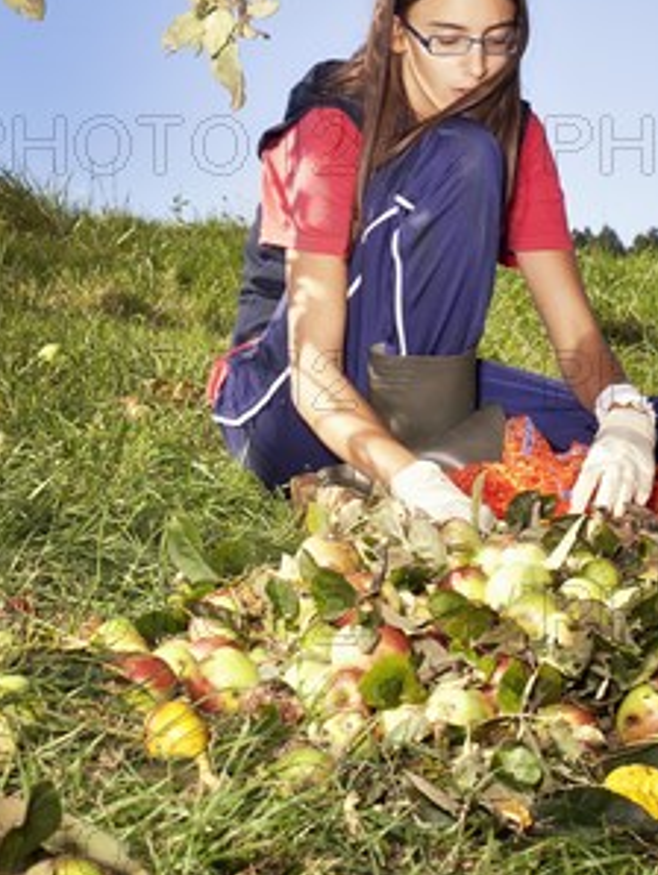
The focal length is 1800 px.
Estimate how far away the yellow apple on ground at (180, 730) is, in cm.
261.5
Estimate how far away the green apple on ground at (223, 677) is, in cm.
285.5
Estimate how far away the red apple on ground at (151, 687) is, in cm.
284.8
